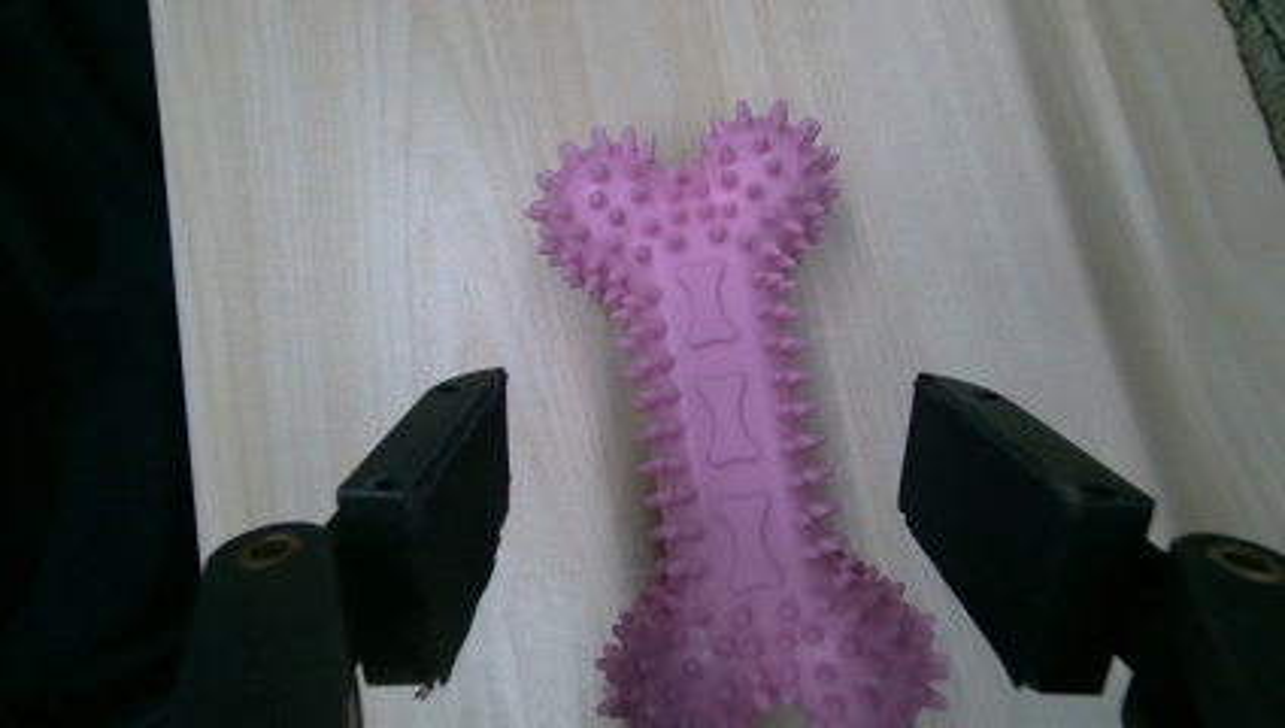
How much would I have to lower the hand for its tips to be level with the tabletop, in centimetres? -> 2.9 cm
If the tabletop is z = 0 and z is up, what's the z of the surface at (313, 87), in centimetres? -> 0.0 cm
